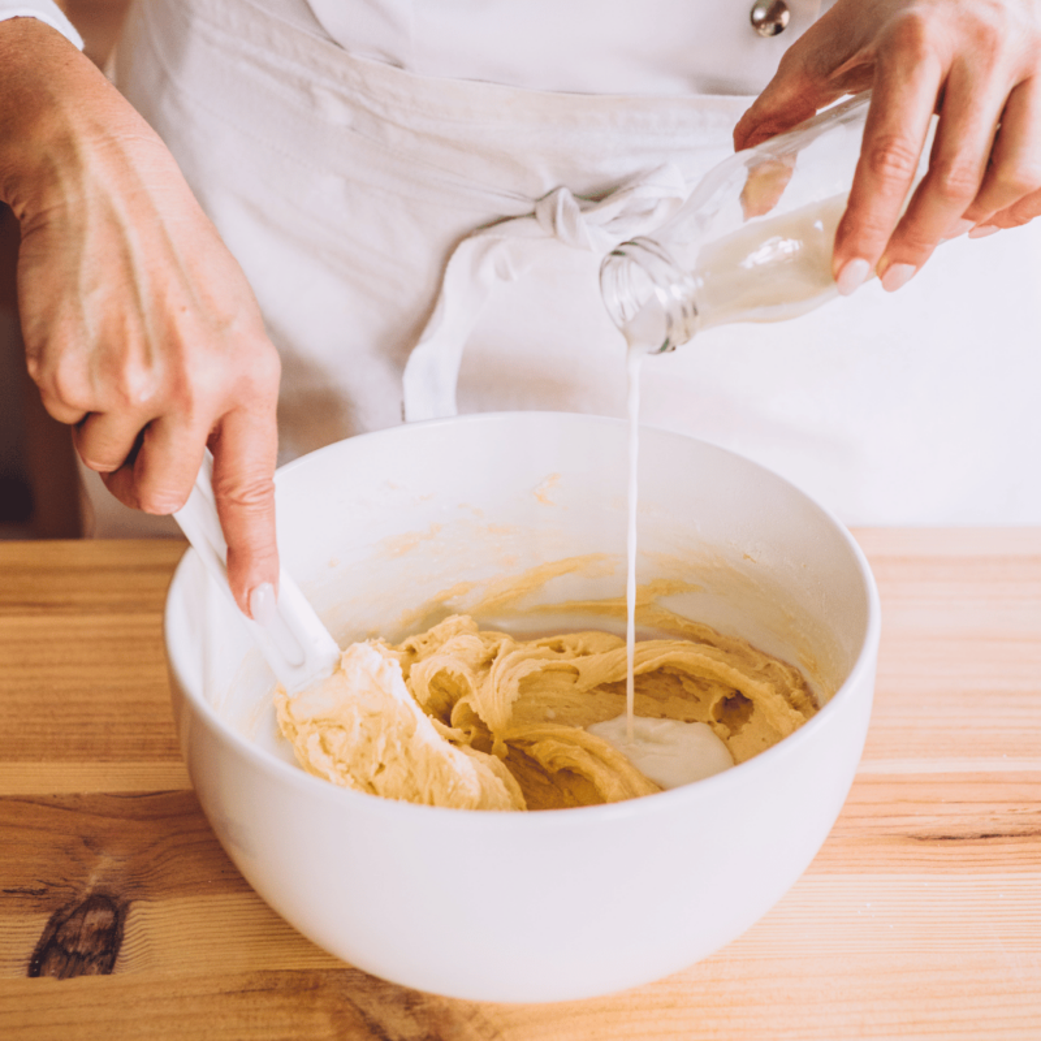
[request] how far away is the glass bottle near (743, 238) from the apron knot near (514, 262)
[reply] 0.205 meters
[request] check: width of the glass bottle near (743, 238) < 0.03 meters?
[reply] no
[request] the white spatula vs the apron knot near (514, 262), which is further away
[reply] the apron knot
